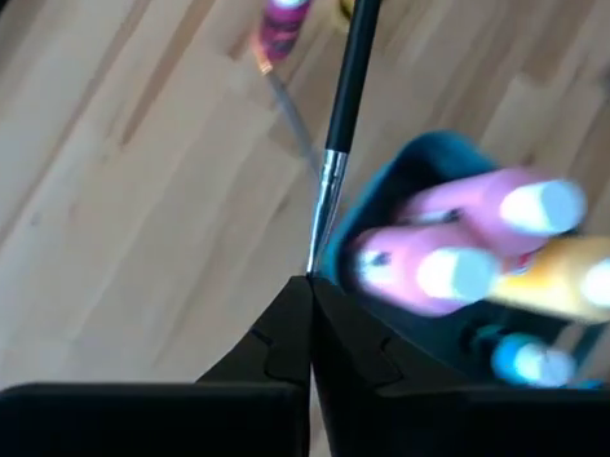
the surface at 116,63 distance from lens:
33 cm
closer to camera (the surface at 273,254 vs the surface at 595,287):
the surface at 595,287
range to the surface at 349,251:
31 cm
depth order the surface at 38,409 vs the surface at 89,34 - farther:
the surface at 89,34
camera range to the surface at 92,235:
33 cm
